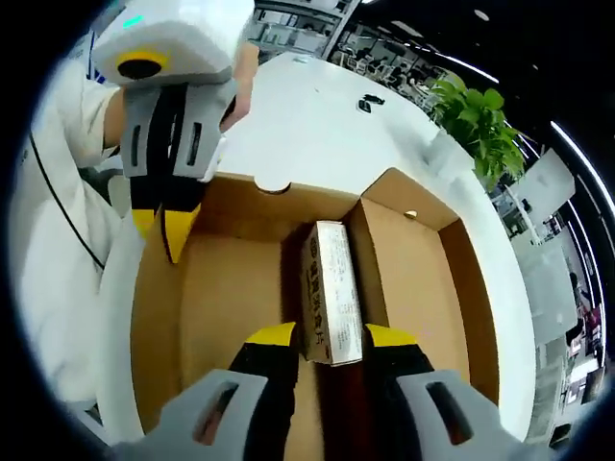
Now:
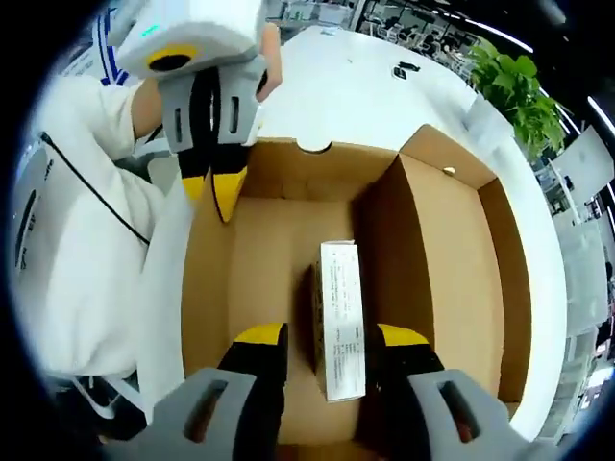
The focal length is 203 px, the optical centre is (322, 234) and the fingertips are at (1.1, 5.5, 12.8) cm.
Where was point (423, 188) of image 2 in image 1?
[383, 233]
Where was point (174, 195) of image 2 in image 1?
[128, 222]
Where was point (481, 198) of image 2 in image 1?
[442, 239]
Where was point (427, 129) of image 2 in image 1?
[391, 173]
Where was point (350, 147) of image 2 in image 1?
[309, 189]
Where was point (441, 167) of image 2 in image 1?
[403, 211]
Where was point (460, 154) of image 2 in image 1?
[423, 197]
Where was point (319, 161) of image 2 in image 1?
[277, 202]
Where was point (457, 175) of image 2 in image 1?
[419, 218]
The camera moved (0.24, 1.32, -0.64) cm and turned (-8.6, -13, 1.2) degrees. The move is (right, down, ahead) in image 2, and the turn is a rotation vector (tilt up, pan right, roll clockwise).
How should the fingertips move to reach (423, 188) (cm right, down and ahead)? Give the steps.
In image 1: (383, 233)
Lens distortion: too large to triangulate
Depth by eye ≈ 15.5 cm
Right of the camera ≈ 8.5 cm
Down from the camera ≈ -3.9 cm
From the fingertips = (right, down, depth) - fingertips = (8.5, -3.9, 15.5) - (1.1, 5.5, 12.8) = (7.4, -9.4, 2.7) cm
Would the fingertips close on that exact spot? no
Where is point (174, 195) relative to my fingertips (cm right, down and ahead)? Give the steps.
In image 1: (128, 222)
Lens distortion: too large to triangulate
Depth by eye ≈ 21.0 cm
Right of the camera ≈ -19.5 cm
Down from the camera ≈ -5.1 cm
From the fingertips = (right, down, depth) - fingertips = (-19.5, -5.1, 21.0) - (1.1, 5.5, 12.8) = (-20.6, -10.6, 8.2) cm
Would the fingertips close on that exact spot? no
